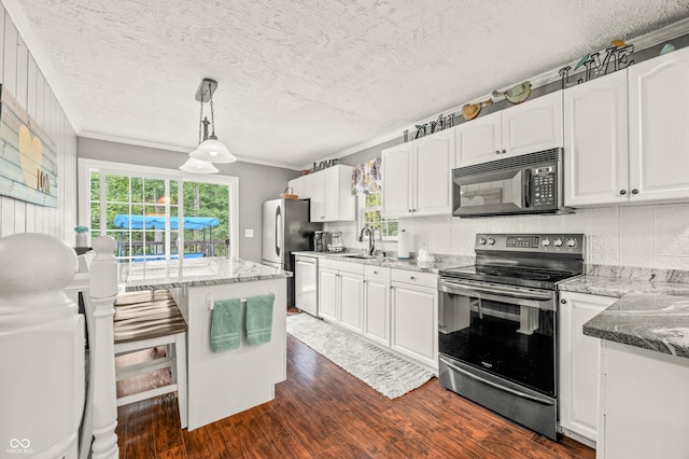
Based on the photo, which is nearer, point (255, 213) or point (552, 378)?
point (552, 378)

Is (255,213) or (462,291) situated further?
(255,213)

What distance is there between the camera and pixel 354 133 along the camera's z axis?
3.81 m

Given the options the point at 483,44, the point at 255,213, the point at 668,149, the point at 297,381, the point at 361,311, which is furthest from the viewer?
the point at 255,213

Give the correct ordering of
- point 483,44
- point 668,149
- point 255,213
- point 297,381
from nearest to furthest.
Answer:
point 668,149 < point 483,44 < point 297,381 < point 255,213

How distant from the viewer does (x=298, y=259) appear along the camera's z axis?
174 inches

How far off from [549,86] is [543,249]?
1.25 metres

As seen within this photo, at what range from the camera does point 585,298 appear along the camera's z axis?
1688mm

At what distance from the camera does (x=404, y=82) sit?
2537mm

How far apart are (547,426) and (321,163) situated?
4170mm

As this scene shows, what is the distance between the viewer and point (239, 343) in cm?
199

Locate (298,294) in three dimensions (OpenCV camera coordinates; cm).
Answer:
(-64, 91, 441)

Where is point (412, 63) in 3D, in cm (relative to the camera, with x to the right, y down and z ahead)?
(49, -119, 225)

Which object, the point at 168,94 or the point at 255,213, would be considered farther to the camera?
the point at 255,213

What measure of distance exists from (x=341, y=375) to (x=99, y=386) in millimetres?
2042

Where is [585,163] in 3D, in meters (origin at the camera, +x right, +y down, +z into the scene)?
(1.50, -0.41, 1.96)

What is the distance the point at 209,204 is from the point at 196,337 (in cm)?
523

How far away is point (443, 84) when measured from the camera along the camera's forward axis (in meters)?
2.57

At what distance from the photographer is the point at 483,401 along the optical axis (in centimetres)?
209

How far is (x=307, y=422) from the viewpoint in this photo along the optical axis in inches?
76.8

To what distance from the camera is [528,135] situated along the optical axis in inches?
87.4

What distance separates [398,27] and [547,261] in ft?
6.19

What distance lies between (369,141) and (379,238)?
1.29 metres
